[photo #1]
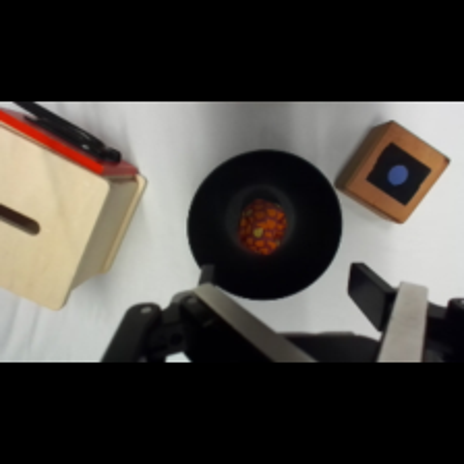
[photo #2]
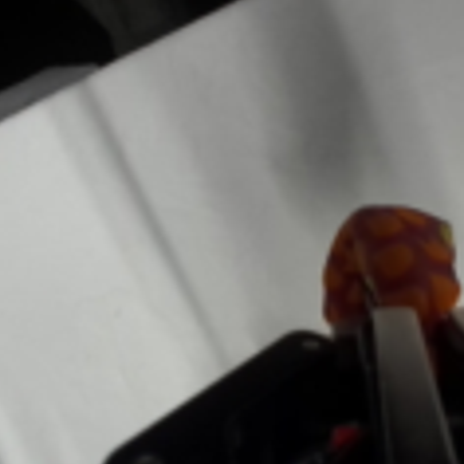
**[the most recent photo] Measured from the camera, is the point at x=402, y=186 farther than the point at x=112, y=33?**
No.

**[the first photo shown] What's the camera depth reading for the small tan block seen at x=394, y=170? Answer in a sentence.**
Measured from the camera, the small tan block seen at x=394, y=170 is 290 mm away.

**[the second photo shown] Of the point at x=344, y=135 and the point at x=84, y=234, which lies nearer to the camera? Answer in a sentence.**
When the point at x=344, y=135 and the point at x=84, y=234 are compared by distance to the camera, the closer is the point at x=344, y=135.

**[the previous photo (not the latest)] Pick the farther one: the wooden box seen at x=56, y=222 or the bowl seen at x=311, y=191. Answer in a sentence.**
From the camera's viewpoint, the farther of the wooden box seen at x=56, y=222 and the bowl seen at x=311, y=191 is the bowl.

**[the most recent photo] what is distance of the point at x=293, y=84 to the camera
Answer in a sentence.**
The point at x=293, y=84 sits 259 mm from the camera.

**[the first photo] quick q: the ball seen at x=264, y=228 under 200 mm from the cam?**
No.

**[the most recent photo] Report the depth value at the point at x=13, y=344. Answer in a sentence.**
The photo places the point at x=13, y=344 at a depth of 332 mm.

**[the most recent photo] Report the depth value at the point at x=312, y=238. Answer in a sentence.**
The distance from the camera to the point at x=312, y=238 is 278 mm.

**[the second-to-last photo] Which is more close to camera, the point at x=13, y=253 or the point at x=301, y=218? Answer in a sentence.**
For the point at x=13, y=253 versus the point at x=301, y=218, closer to the camera is the point at x=13, y=253.

